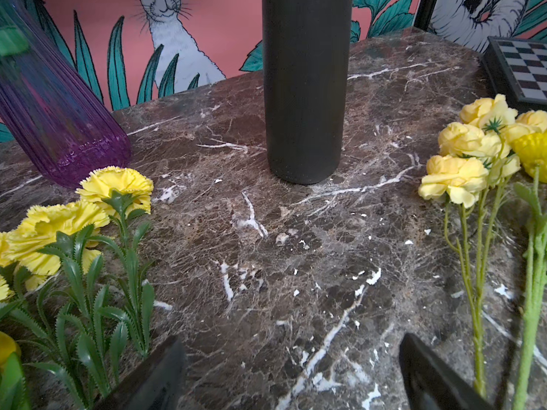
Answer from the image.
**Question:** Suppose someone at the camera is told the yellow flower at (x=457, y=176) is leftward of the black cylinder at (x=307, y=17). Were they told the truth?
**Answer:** no

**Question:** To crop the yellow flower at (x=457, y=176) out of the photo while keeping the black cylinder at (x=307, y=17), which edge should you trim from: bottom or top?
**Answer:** bottom

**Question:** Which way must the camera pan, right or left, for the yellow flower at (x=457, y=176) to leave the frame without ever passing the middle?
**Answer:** left

